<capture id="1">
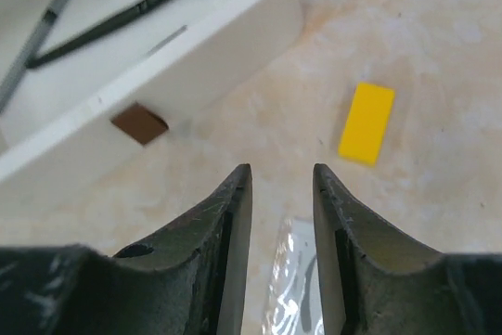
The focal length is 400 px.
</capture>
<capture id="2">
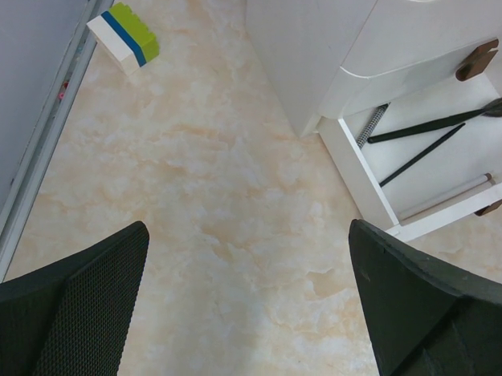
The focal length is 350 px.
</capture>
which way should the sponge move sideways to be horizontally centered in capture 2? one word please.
right
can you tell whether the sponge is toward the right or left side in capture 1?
right
